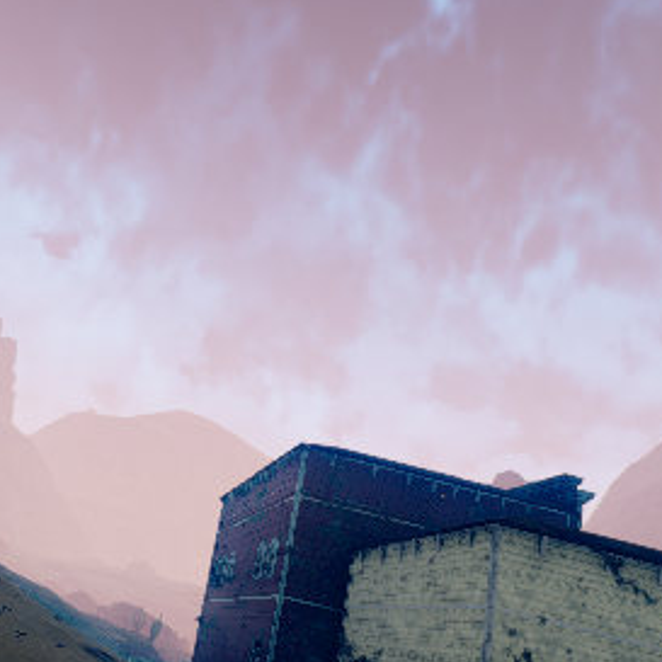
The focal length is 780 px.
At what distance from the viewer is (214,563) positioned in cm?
4339

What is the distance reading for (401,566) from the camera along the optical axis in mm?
25604

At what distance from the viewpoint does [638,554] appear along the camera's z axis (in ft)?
72.8

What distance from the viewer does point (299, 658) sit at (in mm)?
29218

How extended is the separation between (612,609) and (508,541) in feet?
10.1

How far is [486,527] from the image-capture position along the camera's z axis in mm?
21429

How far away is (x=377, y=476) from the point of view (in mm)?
32869

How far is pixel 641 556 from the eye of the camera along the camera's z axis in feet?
71.7

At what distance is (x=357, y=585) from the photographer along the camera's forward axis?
28.6m

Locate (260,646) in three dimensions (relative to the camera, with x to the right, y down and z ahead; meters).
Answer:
(-2.98, 12.93, 30.99)

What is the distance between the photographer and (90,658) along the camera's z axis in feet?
54.7

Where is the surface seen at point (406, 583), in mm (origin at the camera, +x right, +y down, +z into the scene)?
(2120, 7989, 24947)

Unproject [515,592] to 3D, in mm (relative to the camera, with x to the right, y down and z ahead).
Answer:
(4359, 6664, 20604)

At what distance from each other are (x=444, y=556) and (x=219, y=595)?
20.8 metres

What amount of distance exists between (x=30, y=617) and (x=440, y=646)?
1113 cm
